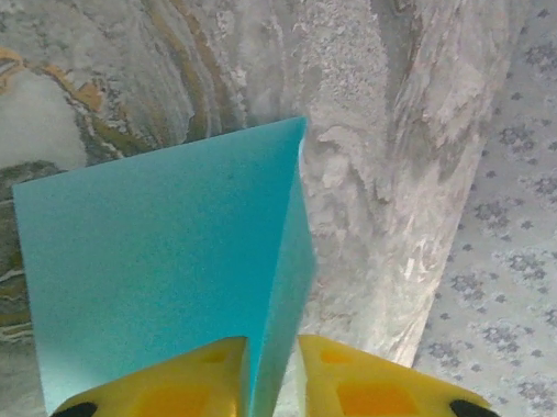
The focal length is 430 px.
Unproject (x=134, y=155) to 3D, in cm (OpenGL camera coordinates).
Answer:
(-3.2, 1.2, -9.3)

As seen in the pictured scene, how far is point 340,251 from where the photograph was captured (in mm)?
225

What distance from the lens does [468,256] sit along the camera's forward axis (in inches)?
26.28

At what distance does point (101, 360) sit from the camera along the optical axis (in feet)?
0.32

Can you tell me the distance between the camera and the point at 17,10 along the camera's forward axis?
2.55 inches

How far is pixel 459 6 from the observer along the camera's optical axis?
27.2 centimetres

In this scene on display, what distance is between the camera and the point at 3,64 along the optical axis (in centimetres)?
6.6

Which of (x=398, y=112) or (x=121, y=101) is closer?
(x=121, y=101)

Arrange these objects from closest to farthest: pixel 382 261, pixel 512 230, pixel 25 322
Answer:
pixel 25 322 → pixel 382 261 → pixel 512 230

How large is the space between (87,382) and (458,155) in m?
0.41

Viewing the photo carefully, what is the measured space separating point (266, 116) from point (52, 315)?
7.9 centimetres

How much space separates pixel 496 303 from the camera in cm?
65.1

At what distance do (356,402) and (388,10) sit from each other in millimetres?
165

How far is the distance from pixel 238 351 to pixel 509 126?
0.66 meters

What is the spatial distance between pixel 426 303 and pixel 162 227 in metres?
0.52

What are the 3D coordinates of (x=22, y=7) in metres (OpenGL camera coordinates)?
(-0.040, 0.032, -0.065)

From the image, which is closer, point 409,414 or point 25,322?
point 409,414

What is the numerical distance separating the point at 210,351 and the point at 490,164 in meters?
0.66

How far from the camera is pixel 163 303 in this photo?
0.363 feet

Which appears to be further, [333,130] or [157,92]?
[333,130]

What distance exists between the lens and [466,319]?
0.67 metres

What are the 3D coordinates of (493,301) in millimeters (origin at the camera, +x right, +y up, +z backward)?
(321, -138, -652)

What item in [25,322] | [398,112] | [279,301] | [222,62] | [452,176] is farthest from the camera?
[452,176]
